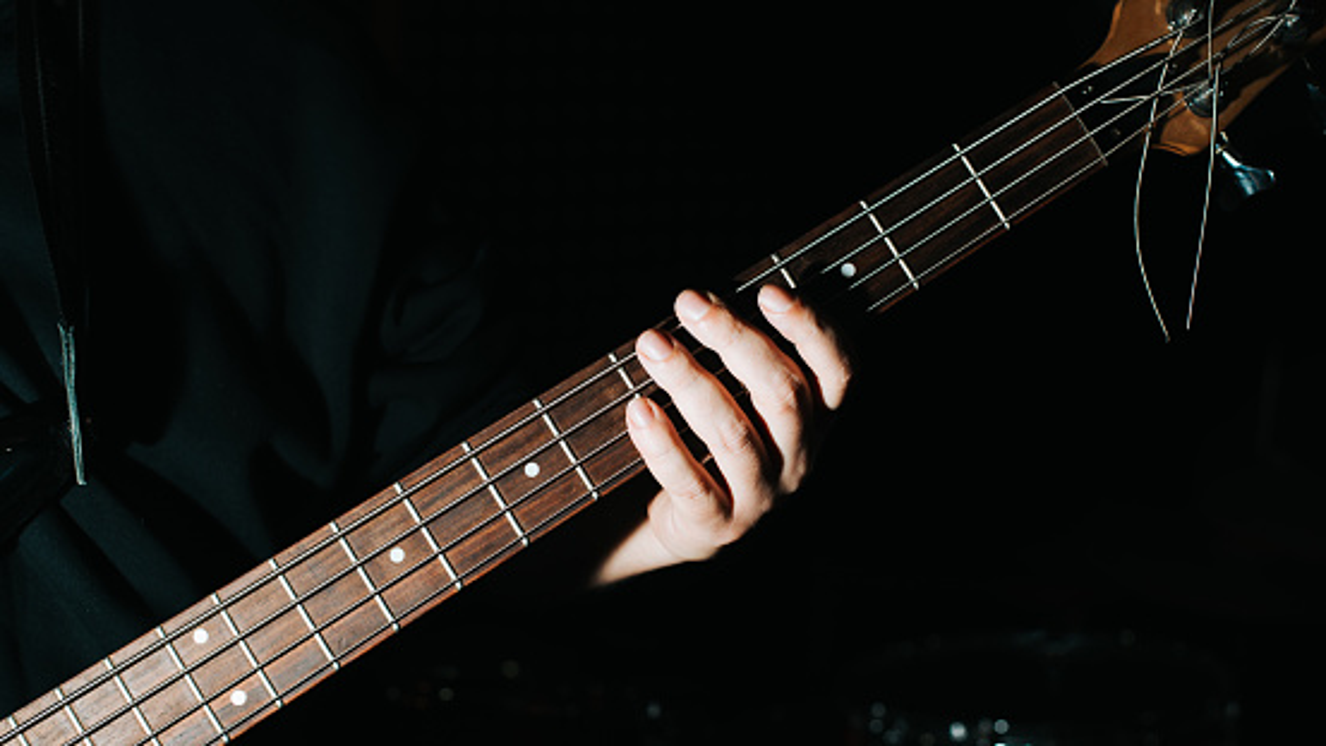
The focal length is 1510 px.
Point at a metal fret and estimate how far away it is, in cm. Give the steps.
Position in the image: (245, 644)
Endpoints: (214, 593), (276, 706)
Span in the image = √((276 − 214)² + (706 − 593)²) = 129 px
True span ≈ 5.3 cm
Distance = focal length × true span / span in the image = 1510 × 5.3 / 129 = 62.0 cm
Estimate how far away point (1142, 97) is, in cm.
64.0
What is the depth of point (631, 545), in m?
0.744
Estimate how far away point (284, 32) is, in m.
0.709
